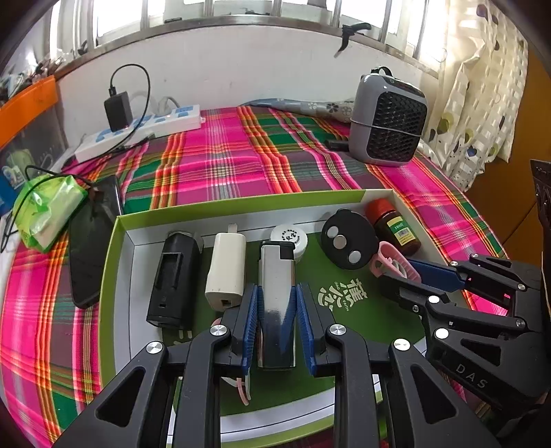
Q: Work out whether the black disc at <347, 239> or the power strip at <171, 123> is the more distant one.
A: power strip
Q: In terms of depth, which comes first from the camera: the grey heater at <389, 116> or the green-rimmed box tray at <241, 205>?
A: green-rimmed box tray
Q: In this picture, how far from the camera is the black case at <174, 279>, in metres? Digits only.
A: 0.111
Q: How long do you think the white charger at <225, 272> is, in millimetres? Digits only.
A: 47
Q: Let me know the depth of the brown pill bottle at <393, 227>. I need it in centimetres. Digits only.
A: 15.7
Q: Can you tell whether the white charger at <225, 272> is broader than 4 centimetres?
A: no
